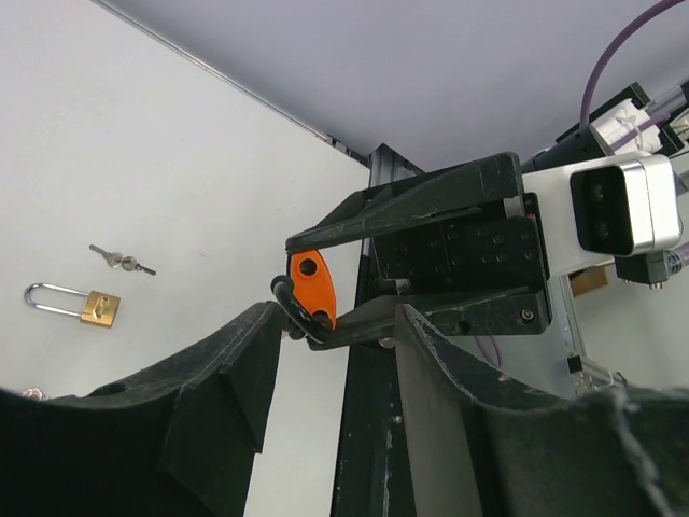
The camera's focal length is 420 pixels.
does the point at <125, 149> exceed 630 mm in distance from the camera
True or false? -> false
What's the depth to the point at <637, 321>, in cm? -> 204.3 cm
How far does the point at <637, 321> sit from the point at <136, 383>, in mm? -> 2461 mm
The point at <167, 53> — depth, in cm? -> 59.9 cm
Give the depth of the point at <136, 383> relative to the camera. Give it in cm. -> 7.5 cm
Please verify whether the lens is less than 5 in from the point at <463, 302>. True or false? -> false
